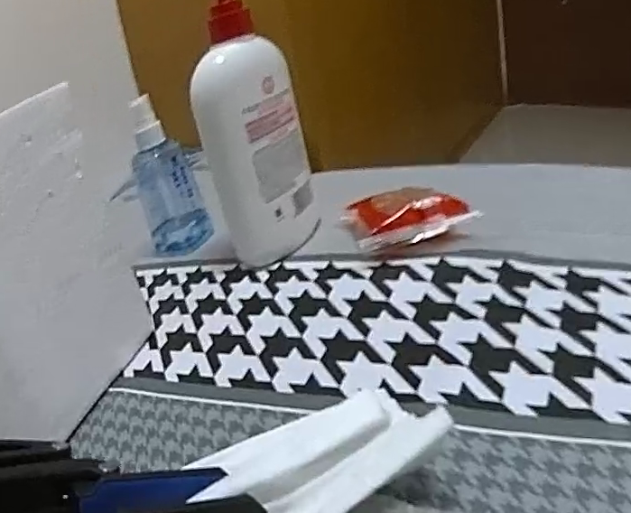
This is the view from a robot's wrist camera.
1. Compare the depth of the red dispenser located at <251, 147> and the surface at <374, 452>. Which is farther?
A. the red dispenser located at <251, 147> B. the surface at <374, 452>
A. the red dispenser located at <251, 147>
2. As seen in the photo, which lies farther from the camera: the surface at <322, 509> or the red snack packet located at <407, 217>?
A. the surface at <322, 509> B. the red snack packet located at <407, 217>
B. the red snack packet located at <407, 217>
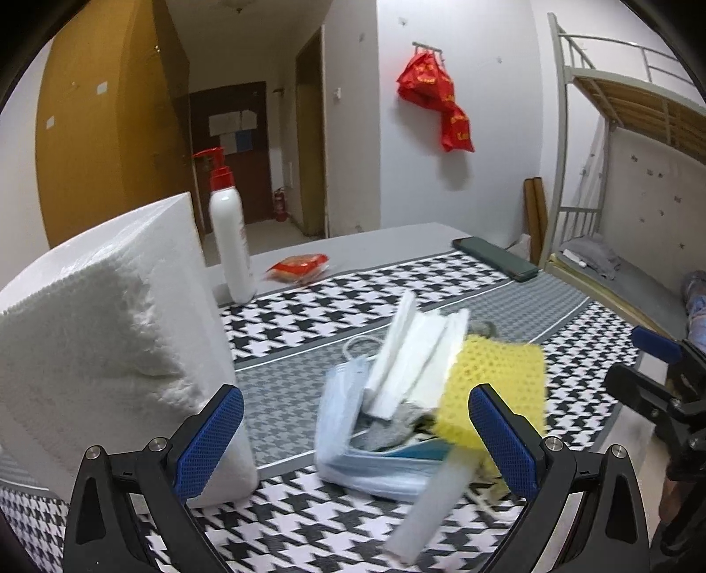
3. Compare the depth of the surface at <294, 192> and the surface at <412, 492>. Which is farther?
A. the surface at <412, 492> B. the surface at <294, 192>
B. the surface at <294, 192>
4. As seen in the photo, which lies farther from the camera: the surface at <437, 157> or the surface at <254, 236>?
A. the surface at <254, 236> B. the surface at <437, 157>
A. the surface at <254, 236>
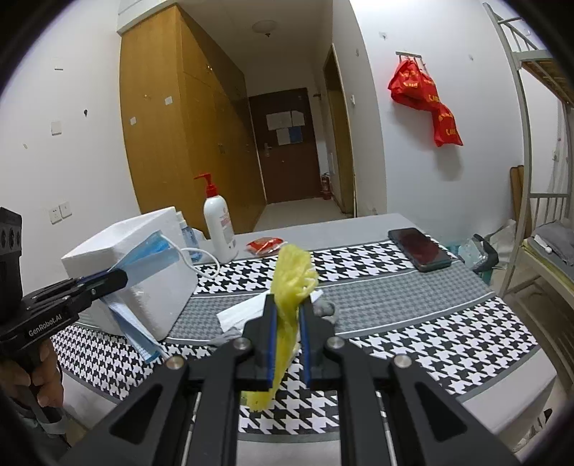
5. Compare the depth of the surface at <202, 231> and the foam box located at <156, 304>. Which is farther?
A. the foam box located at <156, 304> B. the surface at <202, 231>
B. the surface at <202, 231>
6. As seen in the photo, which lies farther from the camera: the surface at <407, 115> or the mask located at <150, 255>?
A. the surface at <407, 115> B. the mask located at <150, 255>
A. the surface at <407, 115>
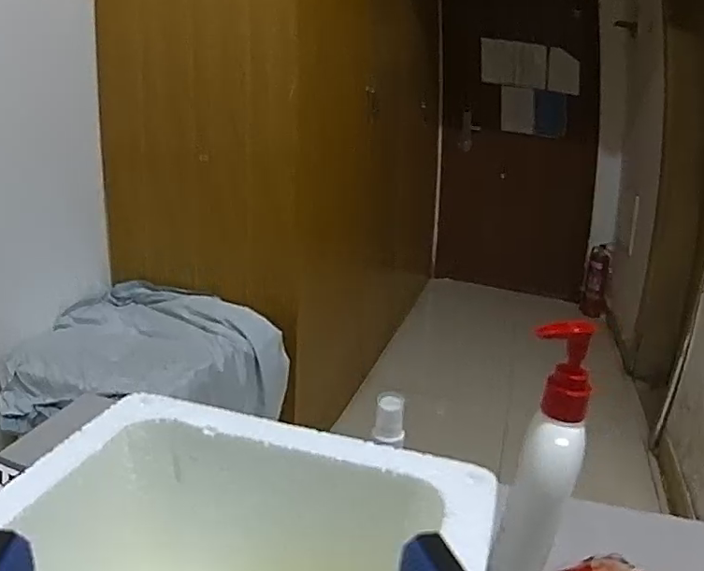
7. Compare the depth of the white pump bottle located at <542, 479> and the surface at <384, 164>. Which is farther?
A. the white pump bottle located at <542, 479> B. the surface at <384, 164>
B. the surface at <384, 164>
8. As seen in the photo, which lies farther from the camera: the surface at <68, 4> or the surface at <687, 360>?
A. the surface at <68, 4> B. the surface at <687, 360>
B. the surface at <687, 360>
